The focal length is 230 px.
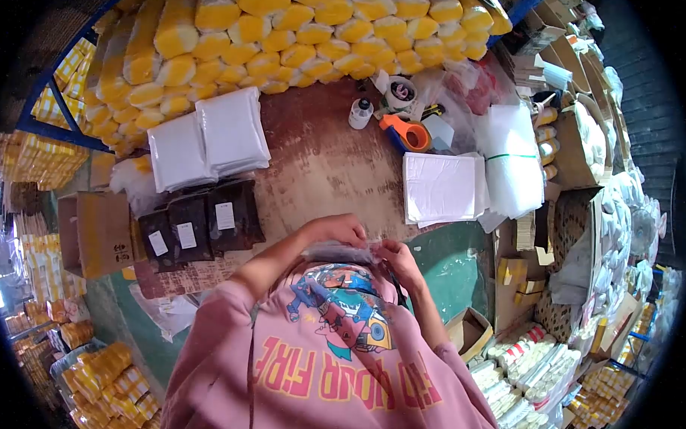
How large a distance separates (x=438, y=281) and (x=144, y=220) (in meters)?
1.627

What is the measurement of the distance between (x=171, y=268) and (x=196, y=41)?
608mm

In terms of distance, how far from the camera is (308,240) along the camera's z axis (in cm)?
41.7

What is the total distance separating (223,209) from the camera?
1.827 ft

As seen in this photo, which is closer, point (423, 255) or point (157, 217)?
point (157, 217)

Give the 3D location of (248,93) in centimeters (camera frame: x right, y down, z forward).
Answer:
(-24.1, -31.2, 50.3)

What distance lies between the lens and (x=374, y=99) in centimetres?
68.7

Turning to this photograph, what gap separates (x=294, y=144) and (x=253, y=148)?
5.71 inches

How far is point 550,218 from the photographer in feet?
3.722

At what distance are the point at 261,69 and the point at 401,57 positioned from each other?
413 mm

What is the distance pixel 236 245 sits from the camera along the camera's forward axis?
1.864 ft

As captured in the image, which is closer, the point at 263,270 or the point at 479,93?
the point at 263,270

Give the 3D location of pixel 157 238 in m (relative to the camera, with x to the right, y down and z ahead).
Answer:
(-0.544, 0.072, 0.515)

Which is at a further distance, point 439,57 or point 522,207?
point 522,207

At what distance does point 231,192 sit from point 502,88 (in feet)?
3.161

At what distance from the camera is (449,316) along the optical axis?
1441mm

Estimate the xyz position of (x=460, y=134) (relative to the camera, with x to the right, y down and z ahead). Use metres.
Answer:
(0.400, -0.269, 0.677)

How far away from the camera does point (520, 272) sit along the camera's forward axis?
132.1 centimetres

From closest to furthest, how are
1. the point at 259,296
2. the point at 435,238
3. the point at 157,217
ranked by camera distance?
the point at 259,296 < the point at 157,217 < the point at 435,238

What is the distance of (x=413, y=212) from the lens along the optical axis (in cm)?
64.3

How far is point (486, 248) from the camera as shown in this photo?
1399 mm

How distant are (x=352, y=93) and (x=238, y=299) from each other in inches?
26.38

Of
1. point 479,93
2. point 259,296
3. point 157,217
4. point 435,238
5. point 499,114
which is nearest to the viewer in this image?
point 259,296
